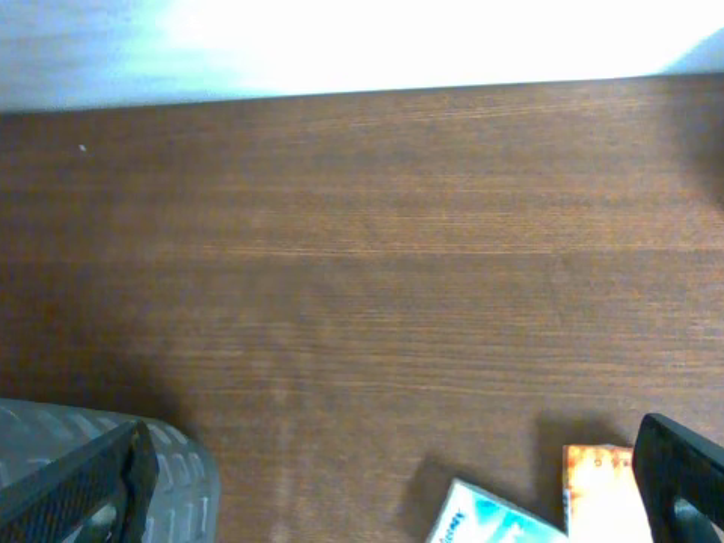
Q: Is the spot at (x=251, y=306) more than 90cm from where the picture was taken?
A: no
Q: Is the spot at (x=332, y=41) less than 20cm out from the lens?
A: no
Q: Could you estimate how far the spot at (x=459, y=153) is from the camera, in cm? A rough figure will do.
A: ~39cm
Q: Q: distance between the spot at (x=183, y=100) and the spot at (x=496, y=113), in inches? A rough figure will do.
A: ~11in
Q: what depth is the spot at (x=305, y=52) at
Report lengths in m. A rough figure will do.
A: ~0.39m
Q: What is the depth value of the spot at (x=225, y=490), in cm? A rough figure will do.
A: ~36cm
